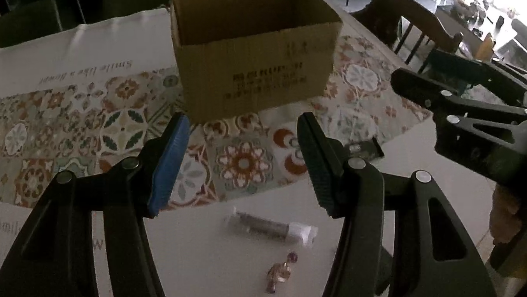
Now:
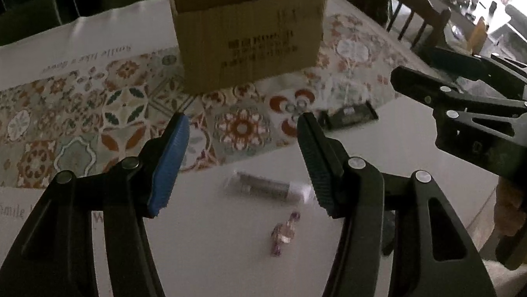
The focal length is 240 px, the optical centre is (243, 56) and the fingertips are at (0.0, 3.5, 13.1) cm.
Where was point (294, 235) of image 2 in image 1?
[290, 275]
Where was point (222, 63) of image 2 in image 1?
[226, 94]
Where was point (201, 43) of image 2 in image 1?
[204, 76]
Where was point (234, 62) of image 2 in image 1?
[238, 94]
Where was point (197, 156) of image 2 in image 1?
[197, 191]
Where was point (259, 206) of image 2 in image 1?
[258, 247]
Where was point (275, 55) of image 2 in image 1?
[282, 87]
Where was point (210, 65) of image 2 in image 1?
[213, 96]
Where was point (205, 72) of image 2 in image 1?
[207, 102]
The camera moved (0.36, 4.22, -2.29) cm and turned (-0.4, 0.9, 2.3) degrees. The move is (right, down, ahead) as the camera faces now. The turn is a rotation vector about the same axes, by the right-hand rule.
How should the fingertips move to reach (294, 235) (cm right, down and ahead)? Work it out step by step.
Match in image 1: (290, 275)
Lens distortion: too large to triangulate
Depth ≈ 20.5 cm
Right of the camera ≈ 5.7 cm
Down from the camera ≈ 19.5 cm
From the fingertips = (right, down, depth) - fingertips = (5.7, 19.5, 20.5) - (0.0, 3.5, 13.1) = (5.7, 16.0, 7.4) cm
Between the fingers? no
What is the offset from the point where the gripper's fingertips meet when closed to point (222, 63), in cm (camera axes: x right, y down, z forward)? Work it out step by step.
Match in image 1: (226, 94)
Lens distortion: small
Without the rotation = (226, 94) rotated by (0.4, -0.9, -2.3) degrees = (224, 93)
Shift in y = 93 - 63 = 30 px
Pixels from centre = 93 - 56 = 37 px
Depth = (focal length × move down - pixels from centre × move ahead) / shift = (240 × 4.22 - 37 × (-2.29)) / 30 = (1012.8 - (-84.73)) / 30 = 1097.53 / 30 = 36.6 cm
Right of the camera = (x - centre x) × depth / focal length = (222 - 243) × 36.6 / 240 = -3.2 cm
Down from the camera = (y - centre y) × depth / focal length = (63 - 56) × 36.6 / 240 = 1.1 cm
From the fingertips = (right, down, depth) - fingertips = (-3.2, 1.1, 36.6) - (0.0, 3.5, 13.1) = (-3.2, -2.4, 23.5) cm
Between the fingers? no
